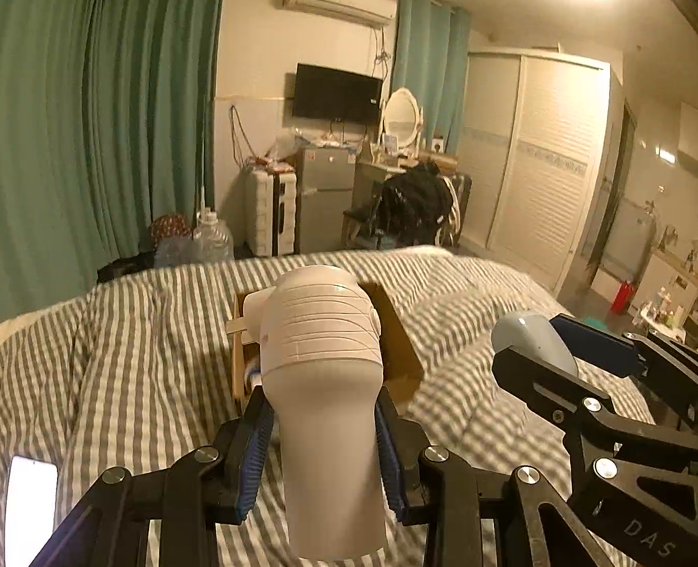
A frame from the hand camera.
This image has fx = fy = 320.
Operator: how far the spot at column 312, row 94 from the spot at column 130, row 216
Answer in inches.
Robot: Straight line: 63.1 in.
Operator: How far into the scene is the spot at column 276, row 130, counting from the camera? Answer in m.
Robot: Somewhere near 2.100 m.
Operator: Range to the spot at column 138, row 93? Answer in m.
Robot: Estimated at 1.511 m.
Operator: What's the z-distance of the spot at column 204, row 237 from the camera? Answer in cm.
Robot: The camera is 160.4 cm from the spot at column 204, row 237.
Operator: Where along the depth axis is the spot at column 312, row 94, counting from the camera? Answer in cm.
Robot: I'd say 204.5 cm.
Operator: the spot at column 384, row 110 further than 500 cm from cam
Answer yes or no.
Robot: no
